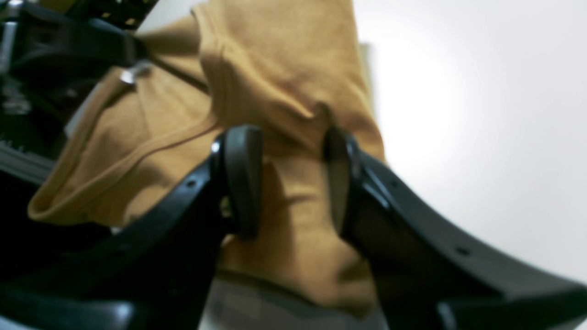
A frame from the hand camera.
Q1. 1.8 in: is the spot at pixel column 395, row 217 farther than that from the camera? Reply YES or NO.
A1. YES.

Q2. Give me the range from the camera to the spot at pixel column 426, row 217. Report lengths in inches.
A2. Roughly 2.6 in.

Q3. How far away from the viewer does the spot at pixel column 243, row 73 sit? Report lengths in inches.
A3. Roughly 5.0 in.

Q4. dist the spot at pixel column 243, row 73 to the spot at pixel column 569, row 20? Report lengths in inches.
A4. Roughly 5.8 in.

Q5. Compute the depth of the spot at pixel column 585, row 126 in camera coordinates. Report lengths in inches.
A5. Roughly 3.5 in.

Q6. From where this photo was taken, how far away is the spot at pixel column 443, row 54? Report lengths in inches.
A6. Roughly 5.0 in.

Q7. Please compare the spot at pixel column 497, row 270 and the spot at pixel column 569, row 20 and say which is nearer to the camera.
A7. The spot at pixel column 497, row 270.

